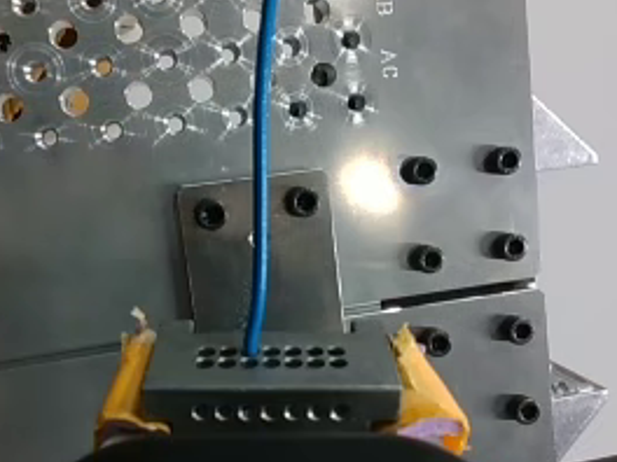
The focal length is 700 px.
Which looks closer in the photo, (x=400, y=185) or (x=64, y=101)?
(x=64, y=101)

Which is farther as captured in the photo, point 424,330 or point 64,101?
point 424,330

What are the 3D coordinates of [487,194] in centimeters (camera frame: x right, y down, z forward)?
(6.1, -1.2, 24.9)

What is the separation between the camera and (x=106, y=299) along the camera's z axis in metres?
0.22

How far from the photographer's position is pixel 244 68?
227mm

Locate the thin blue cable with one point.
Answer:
(265,171)

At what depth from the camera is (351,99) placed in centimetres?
23.6

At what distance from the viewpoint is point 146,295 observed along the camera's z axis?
22.7 centimetres

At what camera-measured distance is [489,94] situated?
0.25m

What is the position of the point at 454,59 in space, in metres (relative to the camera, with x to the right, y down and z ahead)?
(0.048, -0.057, 0.242)

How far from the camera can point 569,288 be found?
300 mm

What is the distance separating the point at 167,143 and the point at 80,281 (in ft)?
0.17

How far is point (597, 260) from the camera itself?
30.1cm

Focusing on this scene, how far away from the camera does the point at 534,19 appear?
280mm

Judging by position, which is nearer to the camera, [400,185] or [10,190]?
[10,190]

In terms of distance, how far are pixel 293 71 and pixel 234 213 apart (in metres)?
0.05

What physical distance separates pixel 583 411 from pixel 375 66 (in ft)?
0.52

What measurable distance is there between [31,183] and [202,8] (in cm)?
7.7
